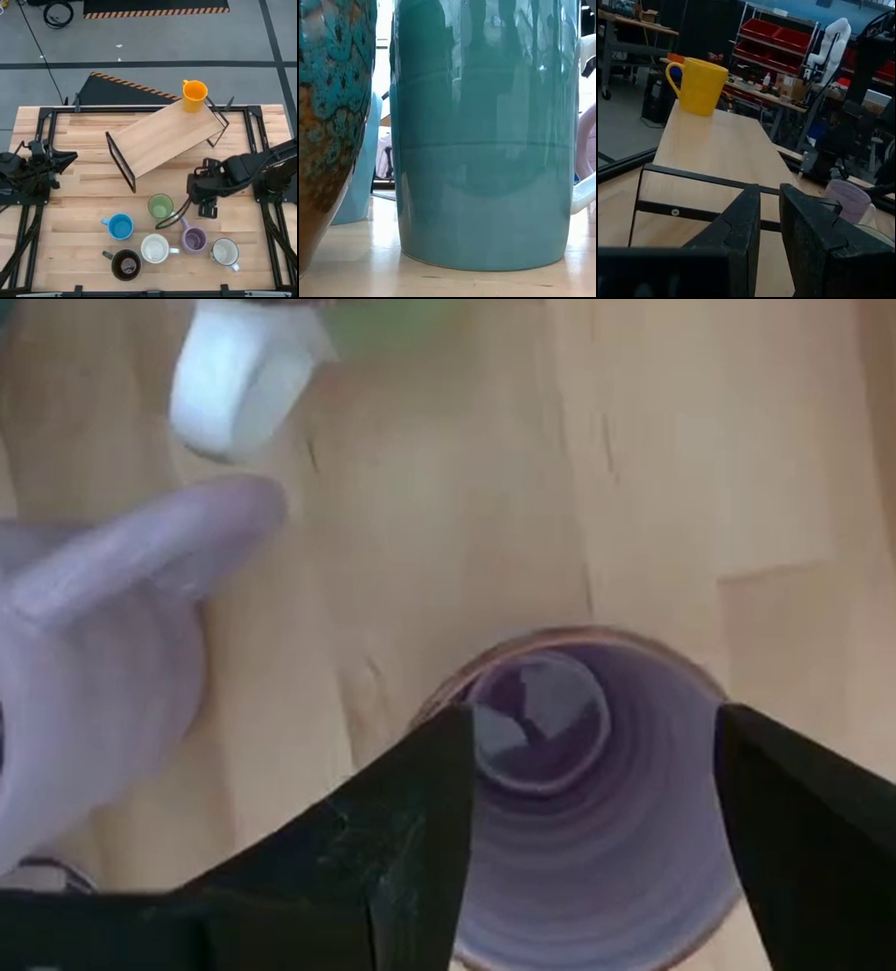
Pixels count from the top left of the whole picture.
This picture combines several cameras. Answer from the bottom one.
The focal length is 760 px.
Along the approach vector, what's the offset from the TCP to the small purple ceramic mug at column 571, row 788, in inches? Roughly is fine. Format: JSON
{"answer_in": 5}

What vertical jog, in the gripper's frame, puts the fingertips in line with the small purple ceramic mug at column 571, row 788, in inches? Roughly is fine. Format: JSON Positive means up.
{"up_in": -4}

